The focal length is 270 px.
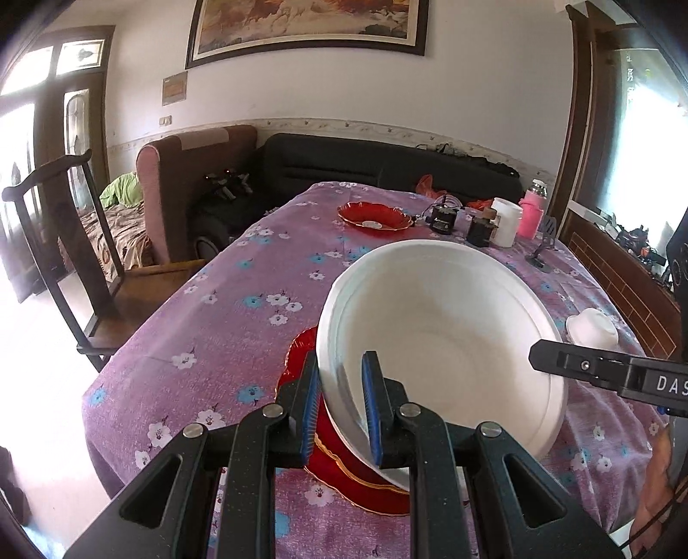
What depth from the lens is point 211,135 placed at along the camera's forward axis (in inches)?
47.62

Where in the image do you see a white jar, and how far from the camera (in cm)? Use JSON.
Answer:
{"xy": [508, 222], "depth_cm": 53.8}

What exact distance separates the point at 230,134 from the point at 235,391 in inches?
67.66

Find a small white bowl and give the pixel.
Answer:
[591,329]

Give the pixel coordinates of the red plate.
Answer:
[297, 357]

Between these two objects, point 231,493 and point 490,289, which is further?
point 490,289

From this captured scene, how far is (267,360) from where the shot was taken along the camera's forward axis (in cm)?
24.8

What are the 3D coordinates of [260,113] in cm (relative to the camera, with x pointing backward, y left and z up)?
(-161.8, 63.0, 134.8)

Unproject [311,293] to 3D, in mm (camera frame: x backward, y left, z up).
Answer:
(-348, 42, -4)

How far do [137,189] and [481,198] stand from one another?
2.71 meters

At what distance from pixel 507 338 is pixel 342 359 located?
11.5cm

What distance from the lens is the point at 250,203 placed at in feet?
4.63

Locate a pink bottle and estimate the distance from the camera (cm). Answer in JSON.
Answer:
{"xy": [531, 211], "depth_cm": 60.9}

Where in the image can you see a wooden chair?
(64,241)

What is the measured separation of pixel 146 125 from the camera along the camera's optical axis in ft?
5.53

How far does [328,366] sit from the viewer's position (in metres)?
0.11

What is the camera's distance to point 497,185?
1427mm

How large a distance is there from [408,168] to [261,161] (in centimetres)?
100.0

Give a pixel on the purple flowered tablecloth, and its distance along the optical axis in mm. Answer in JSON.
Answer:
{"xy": [241, 310], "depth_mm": 298}

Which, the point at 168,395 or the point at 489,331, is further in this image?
the point at 168,395

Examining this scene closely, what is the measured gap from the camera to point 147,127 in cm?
170.0

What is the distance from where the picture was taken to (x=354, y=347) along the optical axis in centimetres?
13.4
